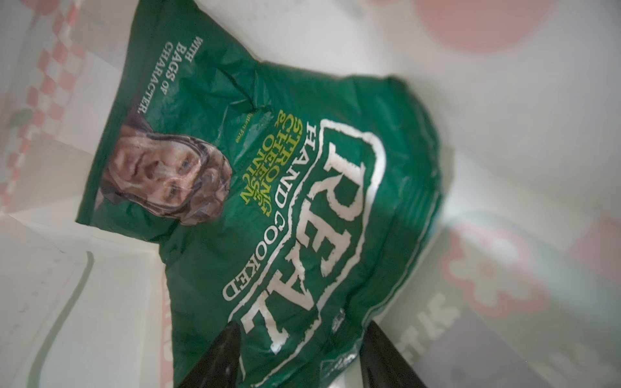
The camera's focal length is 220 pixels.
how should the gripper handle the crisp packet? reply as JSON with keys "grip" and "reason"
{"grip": "light pinch on an edge of the packet", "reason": "squeezing the middle could crush the crisps or burst the packet"}
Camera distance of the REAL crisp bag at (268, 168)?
5.0 inches.
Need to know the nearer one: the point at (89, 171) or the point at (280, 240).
The point at (280, 240).
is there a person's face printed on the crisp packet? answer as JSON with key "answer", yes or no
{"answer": "yes"}
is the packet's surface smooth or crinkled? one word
crinkled
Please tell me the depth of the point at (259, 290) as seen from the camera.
4.7 inches.
